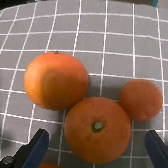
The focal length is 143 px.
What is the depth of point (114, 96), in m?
0.170
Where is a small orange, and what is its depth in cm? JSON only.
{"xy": [140, 99], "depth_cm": 12.9}
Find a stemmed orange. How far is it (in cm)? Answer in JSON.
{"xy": [97, 130], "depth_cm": 10.8}
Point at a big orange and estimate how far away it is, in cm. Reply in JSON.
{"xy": [55, 80], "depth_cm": 11.7}
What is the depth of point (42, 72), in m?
0.118
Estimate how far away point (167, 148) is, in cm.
8.3
